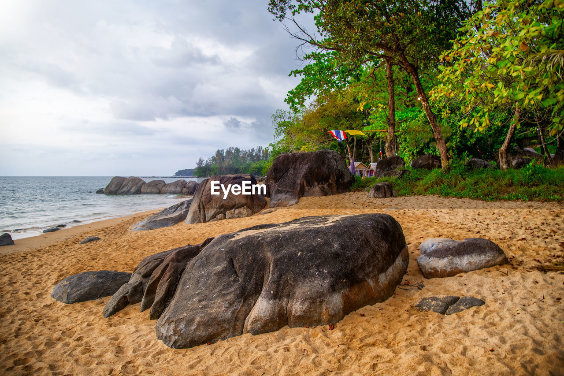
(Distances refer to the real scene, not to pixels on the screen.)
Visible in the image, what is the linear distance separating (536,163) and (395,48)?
8.77 meters

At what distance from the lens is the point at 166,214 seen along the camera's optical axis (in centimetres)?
1452

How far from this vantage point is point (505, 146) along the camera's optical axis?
12297mm

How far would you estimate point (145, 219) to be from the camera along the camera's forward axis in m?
14.1

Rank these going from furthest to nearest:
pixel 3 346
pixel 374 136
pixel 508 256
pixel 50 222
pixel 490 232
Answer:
1. pixel 374 136
2. pixel 50 222
3. pixel 490 232
4. pixel 508 256
5. pixel 3 346

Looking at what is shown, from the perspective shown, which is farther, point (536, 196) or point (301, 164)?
point (301, 164)

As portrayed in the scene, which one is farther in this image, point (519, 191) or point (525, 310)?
point (519, 191)

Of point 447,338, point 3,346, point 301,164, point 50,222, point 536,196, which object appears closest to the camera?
point 447,338

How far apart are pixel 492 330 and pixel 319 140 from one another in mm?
29923

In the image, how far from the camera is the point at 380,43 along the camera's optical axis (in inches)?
427

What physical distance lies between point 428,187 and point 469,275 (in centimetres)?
838

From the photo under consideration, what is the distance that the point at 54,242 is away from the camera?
11.5 metres

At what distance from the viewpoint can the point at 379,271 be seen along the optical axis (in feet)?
13.7

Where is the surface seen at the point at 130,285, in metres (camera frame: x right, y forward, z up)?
(-2.81, 5.05, -1.81)

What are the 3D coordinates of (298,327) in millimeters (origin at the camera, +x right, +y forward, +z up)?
(224, 3596, -1839)

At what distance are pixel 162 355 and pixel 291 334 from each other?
5.37 ft

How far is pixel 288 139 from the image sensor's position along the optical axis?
1364 inches

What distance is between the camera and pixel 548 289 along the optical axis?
3.70m

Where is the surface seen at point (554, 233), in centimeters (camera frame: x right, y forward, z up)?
(570, 568, -96)

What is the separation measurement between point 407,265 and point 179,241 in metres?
7.12

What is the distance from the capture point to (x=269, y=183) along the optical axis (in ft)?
48.1

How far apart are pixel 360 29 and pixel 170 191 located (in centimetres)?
4269

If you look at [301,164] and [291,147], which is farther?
[291,147]
